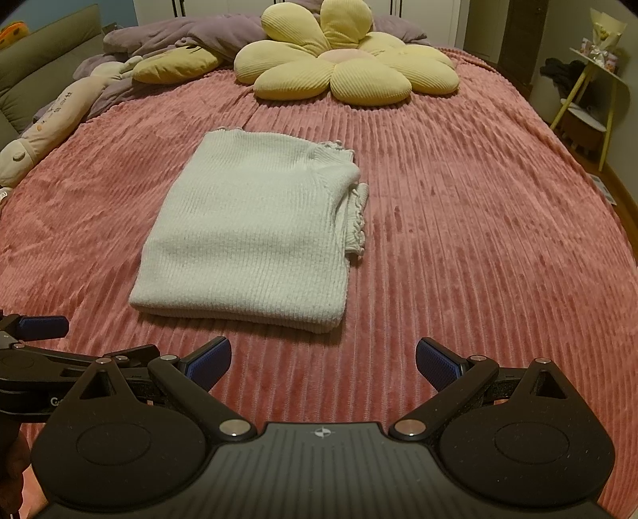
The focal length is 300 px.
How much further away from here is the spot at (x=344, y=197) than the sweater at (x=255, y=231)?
About 1.6 inches.
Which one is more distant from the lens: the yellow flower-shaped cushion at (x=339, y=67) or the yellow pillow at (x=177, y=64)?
The yellow pillow.
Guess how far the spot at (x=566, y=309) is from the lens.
About 8.9 inches.
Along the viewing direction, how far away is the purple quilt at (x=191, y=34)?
About 25.9 inches.
